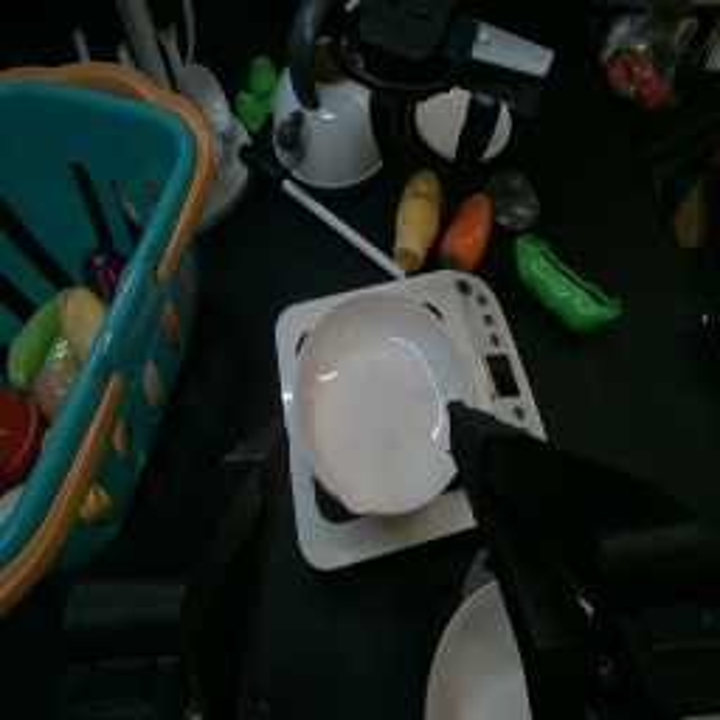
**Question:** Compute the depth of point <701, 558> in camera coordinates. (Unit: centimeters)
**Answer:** 7.3 cm

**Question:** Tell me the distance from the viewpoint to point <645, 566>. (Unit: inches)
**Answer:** 2.8 in

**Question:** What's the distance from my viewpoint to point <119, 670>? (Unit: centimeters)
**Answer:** 6.8 cm

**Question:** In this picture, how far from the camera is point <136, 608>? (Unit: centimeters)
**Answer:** 6.9 cm

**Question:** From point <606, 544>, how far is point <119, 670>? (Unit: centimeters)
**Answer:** 8.0 cm

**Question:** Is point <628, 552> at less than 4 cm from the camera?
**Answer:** no

